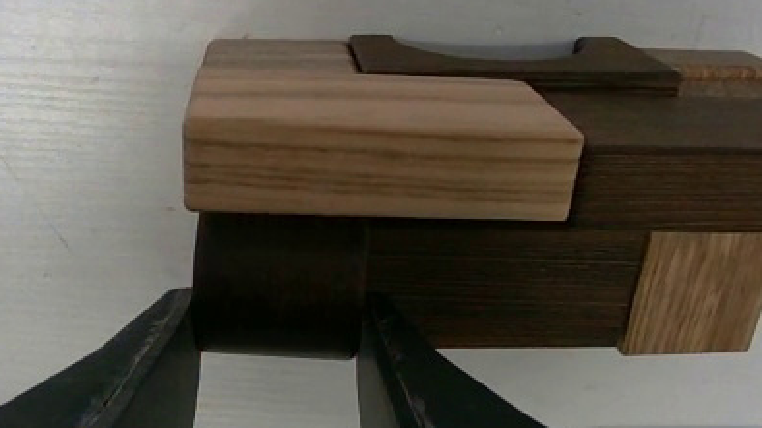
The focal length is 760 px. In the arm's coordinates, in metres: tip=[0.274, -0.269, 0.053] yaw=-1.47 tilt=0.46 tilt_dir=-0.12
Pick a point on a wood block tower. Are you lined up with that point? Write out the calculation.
Wood block tower: at (546, 161)
Spot straight below the gripper: (279, 307)
Error right in the picture ≈ 0.038 m
Error up in the picture ≈ 0.039 m
Picture right, in the arm's axes = (cos(yaw), sin(yaw)) = (cos(-1.47), sin(-1.47)) = (0.101, -0.995)
Picture up, in the arm's axes = (-sin(yaw), cos(yaw)) = (0.995, 0.101)
Move = error right · picture right + error up · picture up = 0.038 · (0.101, -0.995) + 0.039 · (0.995, 0.101) = (0.043, -0.034) m
Target = tip + move = (0.274, -0.269) + (0.043, -0.034) = (0.317, -0.303) m
Distance to move = √(0.043² + (-0.034)²) = 0.055 m
Lined up (within 0.02 m)? 0.055 ≥ 0.02, so no
